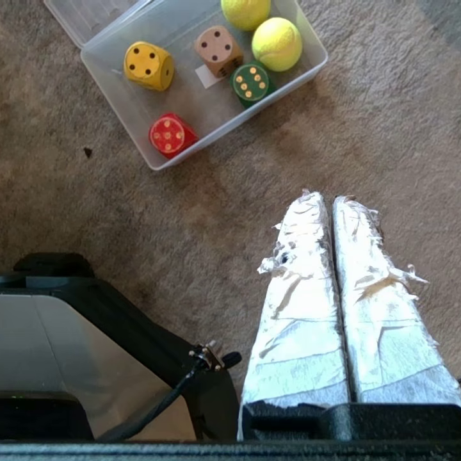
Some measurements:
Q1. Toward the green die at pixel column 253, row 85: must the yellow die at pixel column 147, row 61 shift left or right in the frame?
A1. right

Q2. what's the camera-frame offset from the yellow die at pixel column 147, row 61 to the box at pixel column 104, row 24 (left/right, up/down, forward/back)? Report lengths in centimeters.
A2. 8.0 centimetres to the left; 7.6 centimetres up; 5.1 centimetres forward

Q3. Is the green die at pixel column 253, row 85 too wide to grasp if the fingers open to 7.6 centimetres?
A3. no

